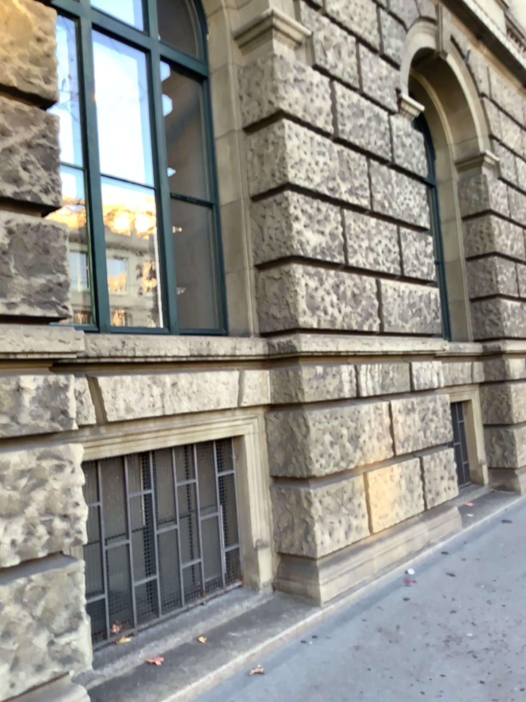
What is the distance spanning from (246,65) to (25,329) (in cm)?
278

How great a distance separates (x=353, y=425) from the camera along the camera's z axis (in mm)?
4305

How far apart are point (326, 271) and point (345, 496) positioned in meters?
1.63

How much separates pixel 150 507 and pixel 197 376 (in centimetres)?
84

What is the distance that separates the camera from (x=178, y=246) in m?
4.88

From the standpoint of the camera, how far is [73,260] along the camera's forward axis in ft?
8.84

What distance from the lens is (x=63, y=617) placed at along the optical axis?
2.45 metres

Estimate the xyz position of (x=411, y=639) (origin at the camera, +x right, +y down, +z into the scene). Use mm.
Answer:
(859, 1702, 3328)

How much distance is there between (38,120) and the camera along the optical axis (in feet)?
8.50

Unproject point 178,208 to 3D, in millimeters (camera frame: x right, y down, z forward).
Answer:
(-701, -1129, 4836)

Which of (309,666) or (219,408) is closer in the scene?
(309,666)

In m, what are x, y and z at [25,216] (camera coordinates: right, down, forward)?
(-1.04, -0.55, 2.53)

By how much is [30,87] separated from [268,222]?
6.09 ft

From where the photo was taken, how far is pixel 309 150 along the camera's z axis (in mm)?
4250

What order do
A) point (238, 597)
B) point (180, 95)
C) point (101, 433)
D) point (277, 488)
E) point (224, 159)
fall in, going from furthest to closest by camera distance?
point (180, 95)
point (224, 159)
point (277, 488)
point (238, 597)
point (101, 433)

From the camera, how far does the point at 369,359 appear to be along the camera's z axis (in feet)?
14.9

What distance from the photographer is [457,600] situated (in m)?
3.78

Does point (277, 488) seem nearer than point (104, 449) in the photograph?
No

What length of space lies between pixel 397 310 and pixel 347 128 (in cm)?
153

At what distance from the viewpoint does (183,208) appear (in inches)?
191

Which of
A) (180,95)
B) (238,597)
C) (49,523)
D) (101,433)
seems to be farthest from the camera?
(180,95)

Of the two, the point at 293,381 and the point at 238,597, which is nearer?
the point at 238,597

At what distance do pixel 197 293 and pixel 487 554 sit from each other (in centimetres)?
312
